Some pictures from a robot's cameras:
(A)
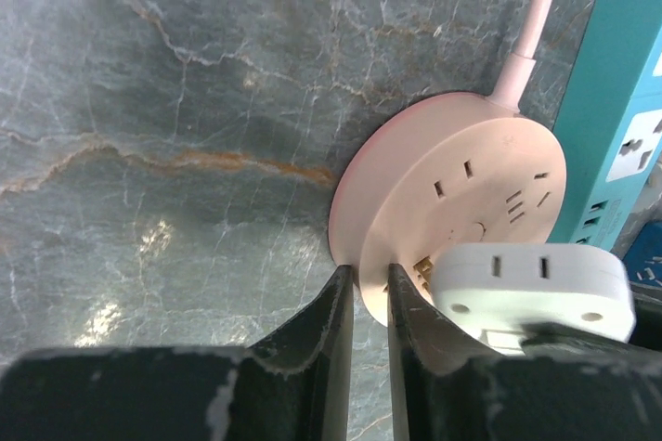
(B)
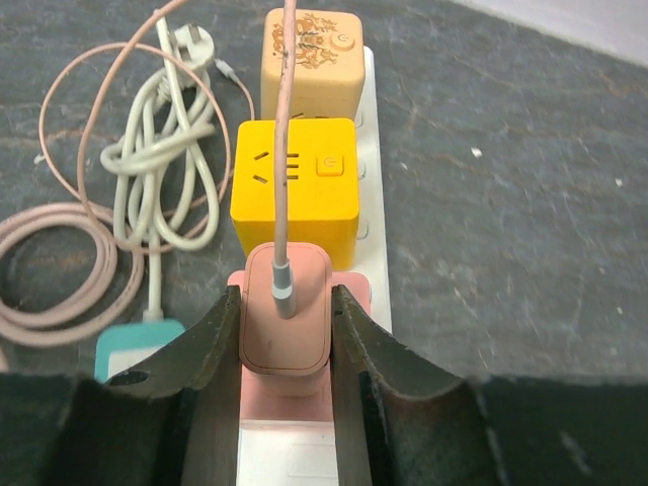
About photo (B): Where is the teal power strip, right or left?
left
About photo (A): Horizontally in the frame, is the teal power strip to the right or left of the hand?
right
